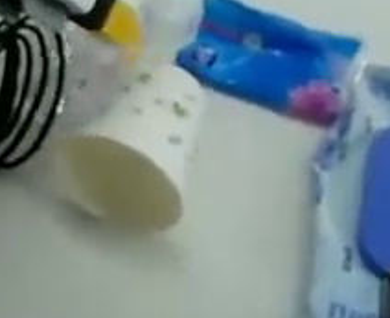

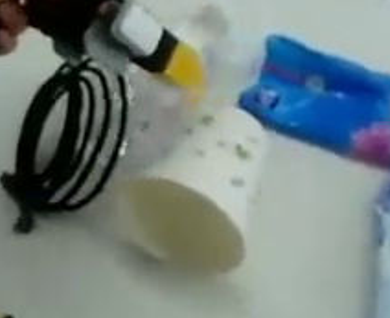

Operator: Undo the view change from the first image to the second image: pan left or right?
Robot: right
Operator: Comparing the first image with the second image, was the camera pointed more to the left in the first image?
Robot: no
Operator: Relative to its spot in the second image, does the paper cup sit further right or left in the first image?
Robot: left
